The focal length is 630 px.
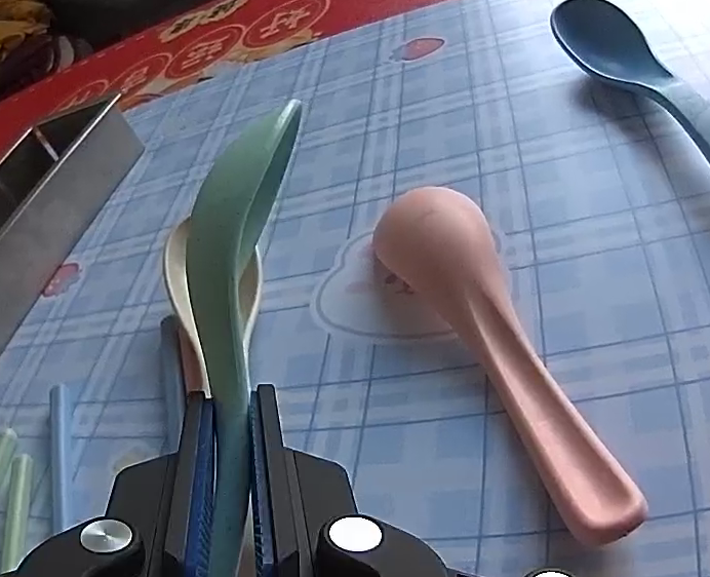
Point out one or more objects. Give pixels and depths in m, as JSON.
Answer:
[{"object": "green spoon", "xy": [240, 218], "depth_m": 0.122}, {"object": "pink spoon", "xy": [486, 320], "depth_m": 0.171}, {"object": "dark blue spoon", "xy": [661, 94], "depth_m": 0.193}]

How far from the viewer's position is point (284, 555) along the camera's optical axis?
3.01 inches

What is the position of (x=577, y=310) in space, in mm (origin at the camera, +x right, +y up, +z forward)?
(64, -7, 174)

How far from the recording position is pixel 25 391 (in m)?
0.241

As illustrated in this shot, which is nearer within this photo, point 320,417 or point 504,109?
point 320,417

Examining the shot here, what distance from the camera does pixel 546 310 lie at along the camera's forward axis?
0.178m

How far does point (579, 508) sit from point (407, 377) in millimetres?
70

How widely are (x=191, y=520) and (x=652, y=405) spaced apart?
4.54 inches

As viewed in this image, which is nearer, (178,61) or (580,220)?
(580,220)

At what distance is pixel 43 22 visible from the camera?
94.1 cm

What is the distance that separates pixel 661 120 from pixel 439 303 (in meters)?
0.116

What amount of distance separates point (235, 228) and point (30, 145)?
1.085 feet

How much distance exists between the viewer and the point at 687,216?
0.179 meters

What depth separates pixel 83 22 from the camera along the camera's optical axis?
0.965 meters

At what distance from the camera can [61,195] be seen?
0.304 meters

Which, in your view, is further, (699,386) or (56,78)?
(56,78)

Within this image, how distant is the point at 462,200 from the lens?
19.9 centimetres

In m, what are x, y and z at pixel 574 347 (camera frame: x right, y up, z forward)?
(0.060, -0.016, 0.166)
